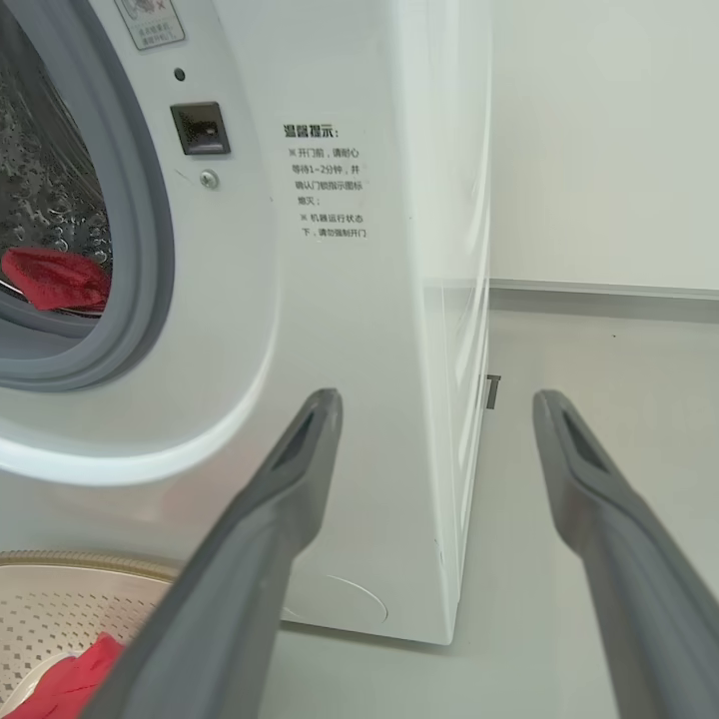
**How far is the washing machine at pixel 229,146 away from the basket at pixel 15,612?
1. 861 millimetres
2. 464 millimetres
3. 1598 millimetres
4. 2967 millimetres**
2

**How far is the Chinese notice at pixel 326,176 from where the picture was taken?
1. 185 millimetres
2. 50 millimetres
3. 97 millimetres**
1

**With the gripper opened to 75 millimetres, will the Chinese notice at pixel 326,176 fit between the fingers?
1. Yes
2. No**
1

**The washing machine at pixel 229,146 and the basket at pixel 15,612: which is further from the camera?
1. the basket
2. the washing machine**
1

